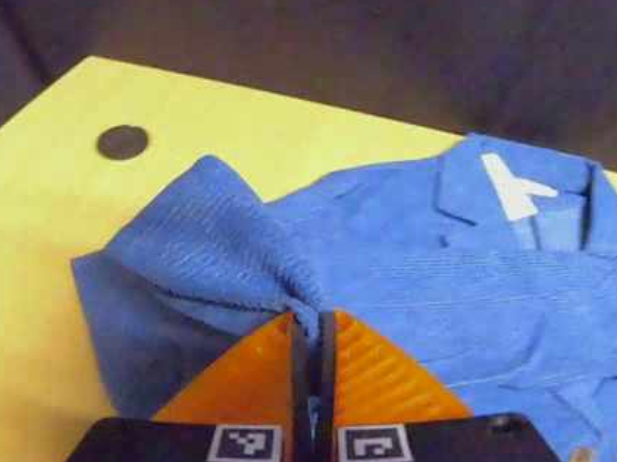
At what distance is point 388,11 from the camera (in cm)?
36.4

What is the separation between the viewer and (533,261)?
1.132 feet

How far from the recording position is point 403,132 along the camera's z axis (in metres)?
0.47

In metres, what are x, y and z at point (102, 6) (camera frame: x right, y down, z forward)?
(-0.225, -0.263, 0.414)

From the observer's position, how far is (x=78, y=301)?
30.9 cm

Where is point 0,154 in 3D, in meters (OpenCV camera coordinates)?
(-0.309, -0.072, 0.393)

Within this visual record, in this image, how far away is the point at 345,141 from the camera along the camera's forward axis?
45.5 cm

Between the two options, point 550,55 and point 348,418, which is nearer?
point 348,418

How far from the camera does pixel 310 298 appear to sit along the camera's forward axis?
0.534 ft

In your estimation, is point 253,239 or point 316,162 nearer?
point 253,239

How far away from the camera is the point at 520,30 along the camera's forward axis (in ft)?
1.15

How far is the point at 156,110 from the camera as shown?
0.46 meters

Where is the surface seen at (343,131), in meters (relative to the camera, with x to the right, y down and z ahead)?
(0.035, -0.114, 0.464)

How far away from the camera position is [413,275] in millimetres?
327

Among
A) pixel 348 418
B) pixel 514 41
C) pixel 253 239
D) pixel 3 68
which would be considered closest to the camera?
pixel 348 418

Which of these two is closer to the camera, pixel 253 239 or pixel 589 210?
pixel 253 239

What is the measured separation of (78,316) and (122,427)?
0.25 m

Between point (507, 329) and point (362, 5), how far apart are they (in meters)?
0.32

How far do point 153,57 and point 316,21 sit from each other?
201mm

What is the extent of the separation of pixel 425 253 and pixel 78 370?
260mm

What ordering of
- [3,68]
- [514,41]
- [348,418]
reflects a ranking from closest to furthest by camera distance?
1. [348,418]
2. [514,41]
3. [3,68]

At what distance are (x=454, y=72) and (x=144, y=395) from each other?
0.40 m

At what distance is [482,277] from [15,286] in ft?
1.14
